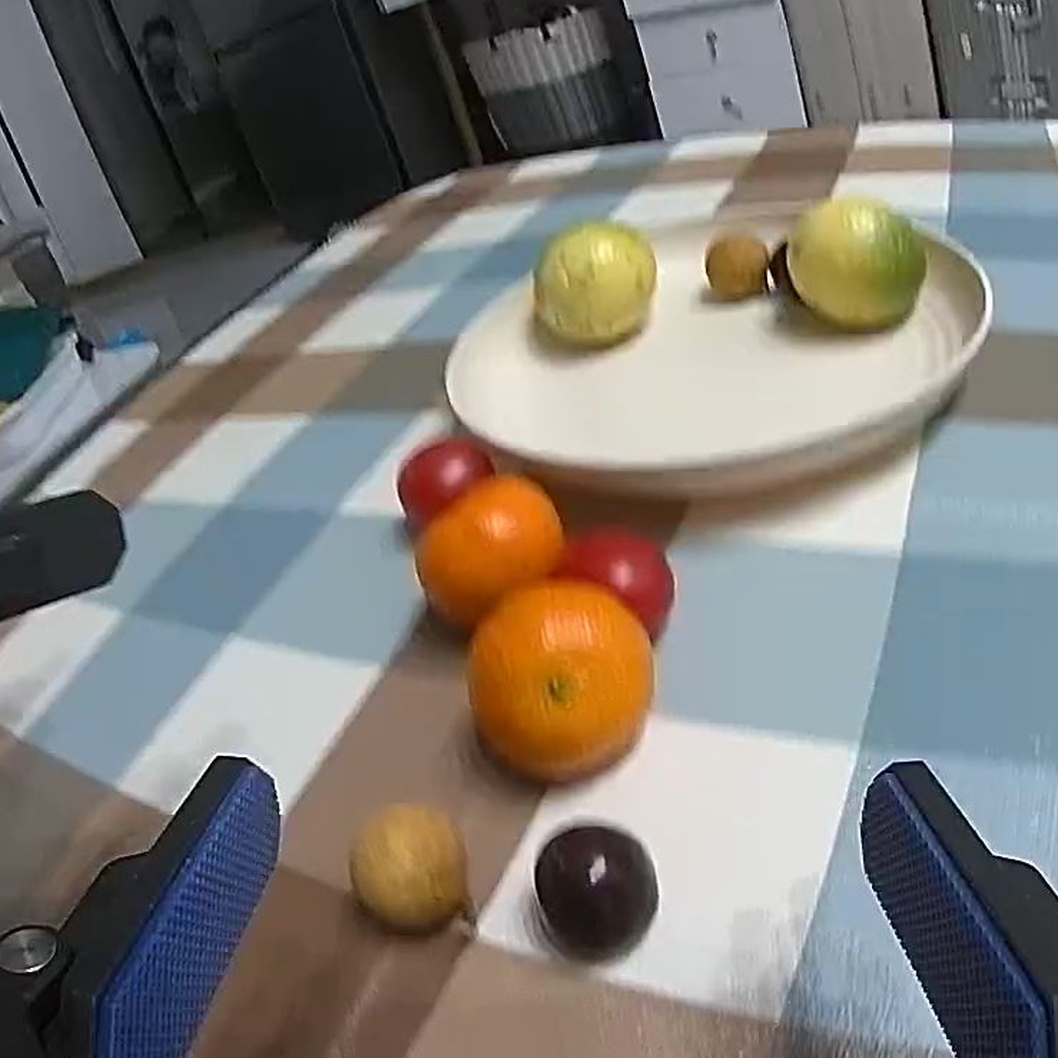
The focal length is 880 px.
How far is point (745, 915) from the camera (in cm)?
16.0
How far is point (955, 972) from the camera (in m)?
0.082
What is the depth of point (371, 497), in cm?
31.6
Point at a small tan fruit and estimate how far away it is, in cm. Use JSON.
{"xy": [407, 885], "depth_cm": 16.3}
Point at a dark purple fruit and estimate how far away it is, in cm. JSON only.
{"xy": [596, 892], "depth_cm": 15.2}
